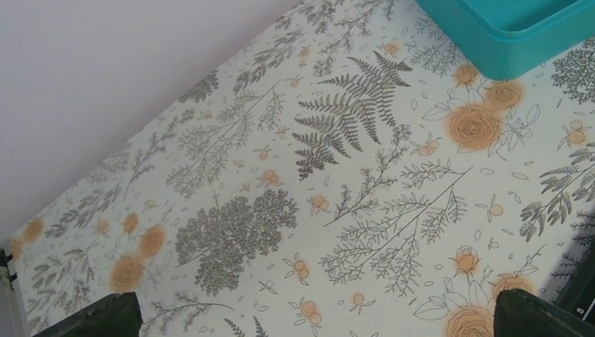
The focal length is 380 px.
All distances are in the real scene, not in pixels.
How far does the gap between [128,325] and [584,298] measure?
0.279 m

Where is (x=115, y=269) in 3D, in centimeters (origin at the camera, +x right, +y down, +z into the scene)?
(-18.8, 10.4, 39.4)

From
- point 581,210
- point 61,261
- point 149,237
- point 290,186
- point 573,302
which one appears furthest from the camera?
point 61,261

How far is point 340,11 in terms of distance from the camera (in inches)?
17.13

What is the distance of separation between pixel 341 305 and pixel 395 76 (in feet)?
0.734

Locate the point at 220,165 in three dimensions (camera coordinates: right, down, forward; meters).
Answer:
(-0.081, -0.003, 0.403)

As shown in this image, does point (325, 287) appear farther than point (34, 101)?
No

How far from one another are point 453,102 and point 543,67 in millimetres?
82

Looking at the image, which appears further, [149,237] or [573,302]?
[149,237]

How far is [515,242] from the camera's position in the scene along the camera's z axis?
28.2cm

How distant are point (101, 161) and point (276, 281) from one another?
0.279 meters

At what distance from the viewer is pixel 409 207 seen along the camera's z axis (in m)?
0.320

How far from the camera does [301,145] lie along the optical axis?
0.380 metres

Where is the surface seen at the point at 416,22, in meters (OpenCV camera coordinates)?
(0.124, -0.153, 0.394)

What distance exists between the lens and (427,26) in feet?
1.272

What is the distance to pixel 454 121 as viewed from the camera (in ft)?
1.107

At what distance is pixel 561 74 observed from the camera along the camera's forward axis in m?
0.322

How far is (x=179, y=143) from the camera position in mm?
435

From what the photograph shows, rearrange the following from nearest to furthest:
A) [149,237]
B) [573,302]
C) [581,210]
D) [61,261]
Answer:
[573,302] < [581,210] < [149,237] < [61,261]

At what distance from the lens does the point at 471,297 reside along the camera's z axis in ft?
0.911

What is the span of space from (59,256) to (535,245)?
18.52 inches

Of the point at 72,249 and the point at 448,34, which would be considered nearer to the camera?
the point at 448,34

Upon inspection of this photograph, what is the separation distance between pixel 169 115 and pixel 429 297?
13.64 inches
